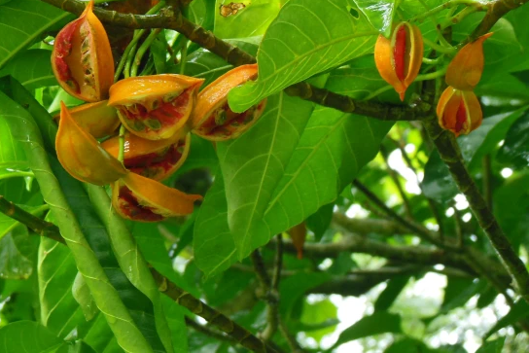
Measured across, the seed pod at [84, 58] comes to 40 mm.
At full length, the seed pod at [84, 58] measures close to 64 mm.
